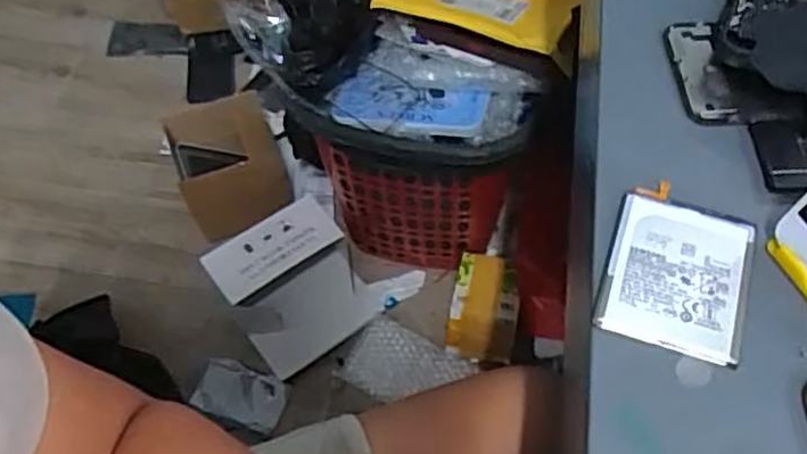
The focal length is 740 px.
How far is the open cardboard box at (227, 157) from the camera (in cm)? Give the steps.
Edge pixels: (188, 105), (239, 233)
Real span: about 21.2 cm
Span in pixels = sqrt((239 - 188)^2 + (233 - 105)^2) = 138 px
Distance from the camera = focal length * real span / span in pixels = 740 * 21.2 / 138 = 113.7 cm
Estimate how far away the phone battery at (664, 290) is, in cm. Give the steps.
Edge pixels: (603, 275), (744, 310)
Real span: about 6.4 cm
Span in pixels = sqrt((744 - 603)^2 + (310 - 275)^2) = 145 px
Distance from the camera = focal length * real span / span in pixels = 740 * 6.4 / 145 = 32.7 cm
